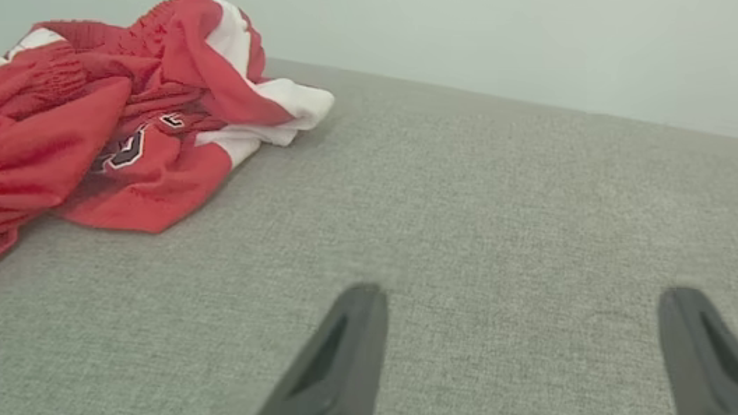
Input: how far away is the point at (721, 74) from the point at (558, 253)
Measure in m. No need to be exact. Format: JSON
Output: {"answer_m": 0.41}
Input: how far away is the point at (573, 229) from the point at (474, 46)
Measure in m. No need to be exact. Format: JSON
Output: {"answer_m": 0.38}
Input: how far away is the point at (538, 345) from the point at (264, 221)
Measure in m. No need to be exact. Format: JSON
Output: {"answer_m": 0.13}
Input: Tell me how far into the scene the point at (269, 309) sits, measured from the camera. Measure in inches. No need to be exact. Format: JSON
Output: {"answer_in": 10}
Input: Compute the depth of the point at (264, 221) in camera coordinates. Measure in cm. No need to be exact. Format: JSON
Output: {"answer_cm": 30}
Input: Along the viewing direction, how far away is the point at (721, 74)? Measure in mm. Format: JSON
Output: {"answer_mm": 586}
